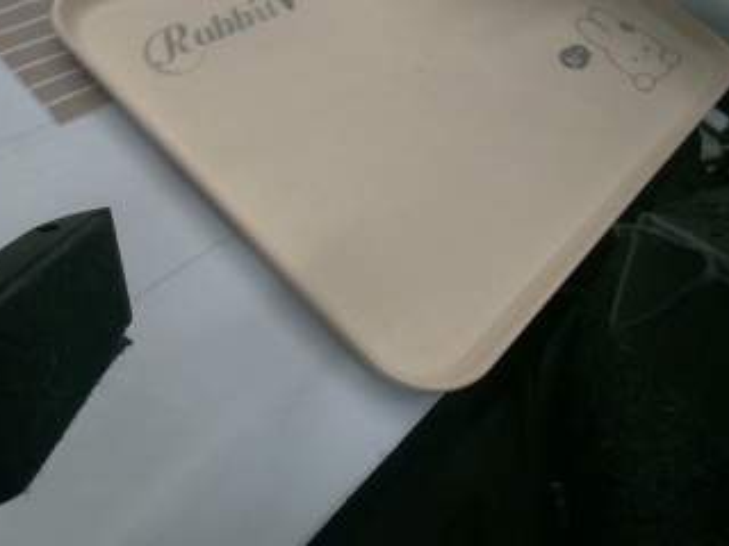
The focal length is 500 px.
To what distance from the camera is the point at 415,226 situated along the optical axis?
23.3 cm

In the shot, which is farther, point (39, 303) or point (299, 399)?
point (299, 399)

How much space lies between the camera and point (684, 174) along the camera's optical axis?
1.005 ft

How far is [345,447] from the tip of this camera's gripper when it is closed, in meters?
0.099

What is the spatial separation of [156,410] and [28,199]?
4.05 inches

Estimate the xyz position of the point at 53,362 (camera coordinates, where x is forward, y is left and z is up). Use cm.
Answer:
(6.9, 4.5, -1.3)

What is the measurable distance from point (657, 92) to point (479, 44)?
12.8cm

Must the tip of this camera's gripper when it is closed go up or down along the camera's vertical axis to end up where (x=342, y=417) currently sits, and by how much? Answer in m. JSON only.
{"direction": "down", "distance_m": 0.059}

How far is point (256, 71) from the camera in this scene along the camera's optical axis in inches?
9.95

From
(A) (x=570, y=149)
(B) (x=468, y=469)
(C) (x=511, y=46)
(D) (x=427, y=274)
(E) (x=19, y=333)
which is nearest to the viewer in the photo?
(E) (x=19, y=333)

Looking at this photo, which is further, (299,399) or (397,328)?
(397,328)

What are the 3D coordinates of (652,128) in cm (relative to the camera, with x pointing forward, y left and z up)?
(31.8, -18.0, 9.1)

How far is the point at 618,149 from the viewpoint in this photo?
300 mm

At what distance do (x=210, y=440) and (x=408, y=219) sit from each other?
12.9cm

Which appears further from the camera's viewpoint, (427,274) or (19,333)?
(427,274)

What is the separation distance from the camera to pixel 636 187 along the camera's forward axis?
0.274m

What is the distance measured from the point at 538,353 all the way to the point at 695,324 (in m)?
0.190

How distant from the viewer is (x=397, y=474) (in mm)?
180

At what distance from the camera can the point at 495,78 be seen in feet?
0.988

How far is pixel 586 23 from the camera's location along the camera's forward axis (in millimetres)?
357

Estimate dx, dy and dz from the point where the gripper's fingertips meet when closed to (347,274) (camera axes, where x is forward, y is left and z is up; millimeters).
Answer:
(103, 6, -5)

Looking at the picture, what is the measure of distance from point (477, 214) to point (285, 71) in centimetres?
12.4

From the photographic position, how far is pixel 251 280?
0.201 m

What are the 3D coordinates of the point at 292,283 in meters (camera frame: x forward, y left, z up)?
(0.198, 0.029, -0.004)

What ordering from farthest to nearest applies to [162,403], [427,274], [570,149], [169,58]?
1. [570,149]
2. [169,58]
3. [427,274]
4. [162,403]

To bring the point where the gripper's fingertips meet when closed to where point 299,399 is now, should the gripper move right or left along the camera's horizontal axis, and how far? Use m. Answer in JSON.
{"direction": "left", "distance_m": 0.023}

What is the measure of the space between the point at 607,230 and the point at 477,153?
76 millimetres
